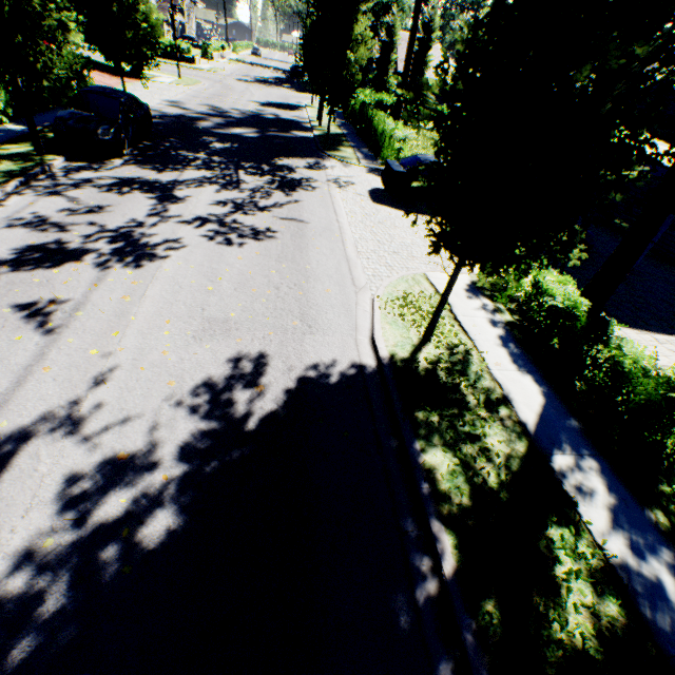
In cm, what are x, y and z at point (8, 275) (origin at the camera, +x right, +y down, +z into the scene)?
(-611, -115, 628)

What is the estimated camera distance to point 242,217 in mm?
9898

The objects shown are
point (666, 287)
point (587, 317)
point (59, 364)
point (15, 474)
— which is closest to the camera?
point (15, 474)

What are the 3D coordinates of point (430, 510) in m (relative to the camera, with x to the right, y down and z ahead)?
(1.15, 2.13, 4.15)

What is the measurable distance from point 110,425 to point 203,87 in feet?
110

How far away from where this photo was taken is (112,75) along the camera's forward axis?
78.1ft

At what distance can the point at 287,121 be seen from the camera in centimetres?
2292

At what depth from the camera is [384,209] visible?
12.4 m

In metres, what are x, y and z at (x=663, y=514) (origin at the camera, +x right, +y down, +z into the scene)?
(4.62, 2.50, 4.78)

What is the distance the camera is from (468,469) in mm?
4680

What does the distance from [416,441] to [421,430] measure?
0.22m

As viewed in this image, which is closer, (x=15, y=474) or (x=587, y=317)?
(x=15, y=474)

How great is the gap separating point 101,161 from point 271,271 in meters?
8.62

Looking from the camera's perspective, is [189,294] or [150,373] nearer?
[150,373]

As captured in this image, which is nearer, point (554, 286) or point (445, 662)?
point (445, 662)

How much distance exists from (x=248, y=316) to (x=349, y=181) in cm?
1032

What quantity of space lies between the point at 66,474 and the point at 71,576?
3.68 ft

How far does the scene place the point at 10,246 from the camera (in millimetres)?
6984

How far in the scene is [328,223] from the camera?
420 inches

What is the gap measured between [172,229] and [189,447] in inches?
254

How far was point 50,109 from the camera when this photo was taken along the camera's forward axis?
1498 cm

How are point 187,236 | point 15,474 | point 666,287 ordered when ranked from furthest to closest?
point 666,287
point 187,236
point 15,474

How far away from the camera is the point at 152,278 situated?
693 cm
